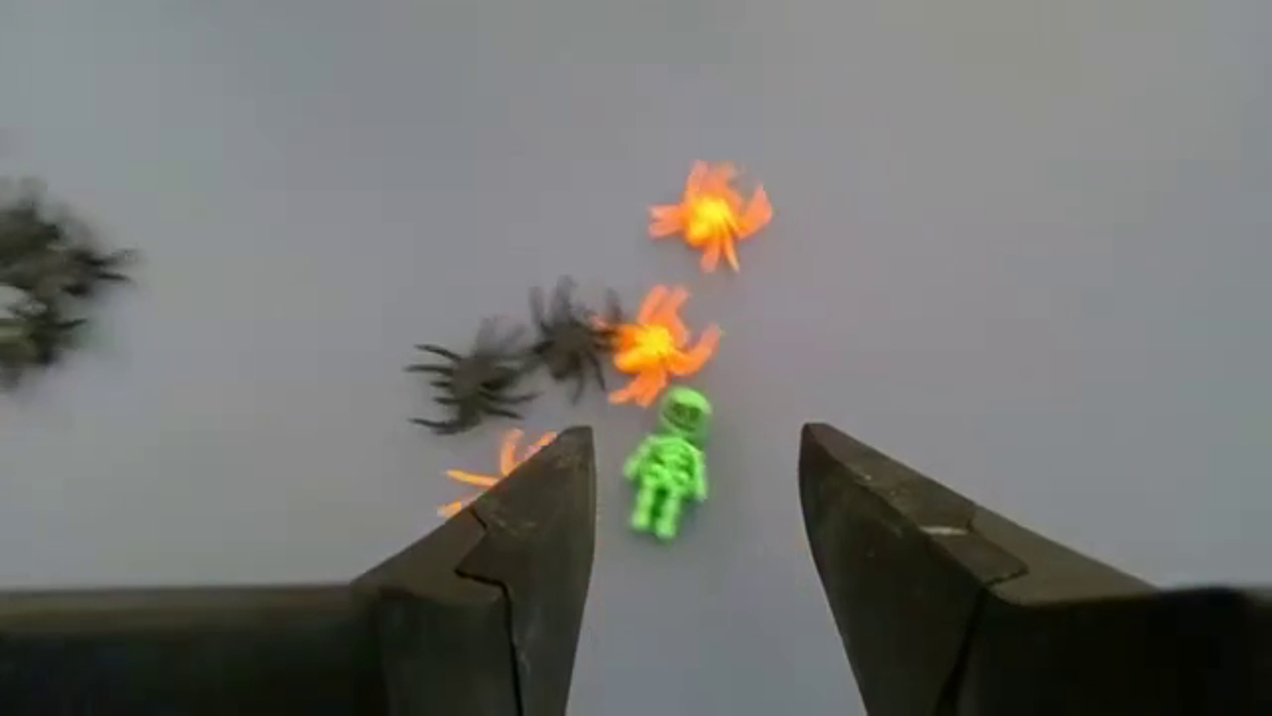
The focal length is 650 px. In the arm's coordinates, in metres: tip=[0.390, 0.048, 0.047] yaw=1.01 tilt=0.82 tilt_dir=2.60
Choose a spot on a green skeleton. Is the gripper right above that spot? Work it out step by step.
Green skeleton: at (670, 462)
Going straight down, the gripper lands at: (683, 526)
Gap right in the picture ≈ -0.004 m
Gap up in the picture ≈ 0.013 m
Picture right, in the arm's axes = (cos(yaw), sin(yaw)) = (cos(1.01), sin(1.01)) = (0.532, 0.847)
Picture up, in the arm's axes = (-sin(yaw), cos(yaw)) = (-0.847, 0.532)
Move = gap right × picture right + gap up × picture up = -0.004 × (0.532, 0.847) + 0.013 × (-0.847, 0.532) = (-0.013, 0.004) m
New position = tip + move = (0.390, 0.048) + (-0.013, 0.004) = (0.377, 0.052) m
Length of the move = √((-0.013)² + 0.004²) = 0.014 m
Lined up (within 0.02 m)? 0.014 < 0.02, so yes
